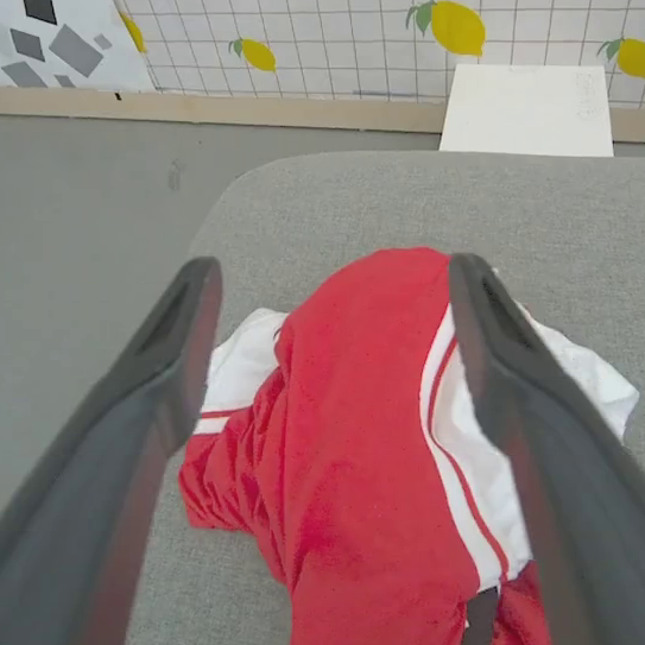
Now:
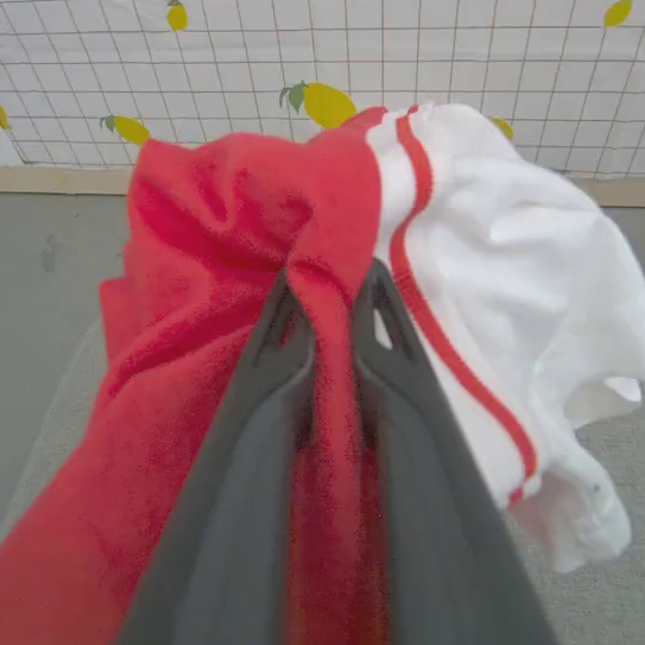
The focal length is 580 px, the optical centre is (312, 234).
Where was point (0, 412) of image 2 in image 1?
[124, 308]
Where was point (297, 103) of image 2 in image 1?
[424, 24]
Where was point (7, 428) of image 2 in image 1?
[130, 321]
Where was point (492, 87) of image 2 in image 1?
[637, 4]
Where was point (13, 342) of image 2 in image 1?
[138, 248]
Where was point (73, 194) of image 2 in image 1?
[197, 122]
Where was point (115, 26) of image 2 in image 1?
out of view
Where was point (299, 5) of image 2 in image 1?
out of view
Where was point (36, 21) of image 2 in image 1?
out of view
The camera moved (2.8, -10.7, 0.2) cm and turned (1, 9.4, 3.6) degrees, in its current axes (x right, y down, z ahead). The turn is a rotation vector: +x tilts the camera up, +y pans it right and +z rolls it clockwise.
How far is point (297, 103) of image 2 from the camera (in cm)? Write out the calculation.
Match in image 1: (424, 24)
Lens distortion: small
Corrected for the turn = (424, 24) rotated by (-1, -9.4, -3.6) degrees = (314, 35)
Parallax in y = 35 - 103 = -68 px
Pixels from centre = 35 - 234 = -199 px
Depth = (focal length × move down - pixels from centre × move ahead) / parallax = (580 × (-10.7) - (-199) × 0.2) / (-68) = (-6206 - (-39.8)) / (-68) = -6166.2 / (-68) = 90.7 cm
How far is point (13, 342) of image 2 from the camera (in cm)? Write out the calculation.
Match in image 1: (138, 248)
Lens distortion: small
Corrected for the turn = (138, 248) rotated by (-1, -9.4, -3.6) degrees = (29, 274)
Parallax in y = 274 - 342 = -68 px
Pixels from centre = 274 - 234 = 40 px
Depth = (focal length × move down - pixels from centre × move ahead) / parallax = (580 × (-10.7) - 40 × 0.2) / (-68) = (-6206 - 8) / (-68) = -6214 / (-68) = 91.4 cm
